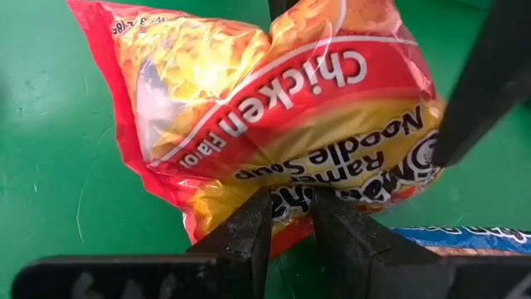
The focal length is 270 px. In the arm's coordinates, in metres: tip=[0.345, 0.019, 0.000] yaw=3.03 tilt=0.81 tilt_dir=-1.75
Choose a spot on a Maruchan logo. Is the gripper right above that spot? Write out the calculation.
Maruchan logo: pixel (290, 203)
Where the gripper would land: (292, 198)
Gap right in the picture: about -0.002 m
Gap up in the picture: about -0.004 m
Picture right, in the arm's axes = (cos(yaw), sin(yaw)) = (cos(3.03), sin(3.03)) = (-0.994, 0.111)
Picture up, in the arm's axes = (-sin(yaw), cos(yaw)) = (-0.111, -0.994)
Move = gap right * picture right + gap up * picture up = -0.002 * (-0.994, 0.111) + (-0.004) * (-0.111, -0.994) = (0.002, 0.004) m
Goal = tip + move = (0.345, 0.019) + (0.002, 0.004) = (0.347, 0.023) m
Length of the move = sqrt(0.002^2 + 0.004^2) = 0.004 m
Lined up (within 0.02 m)? 0.004 < 0.02, so yes
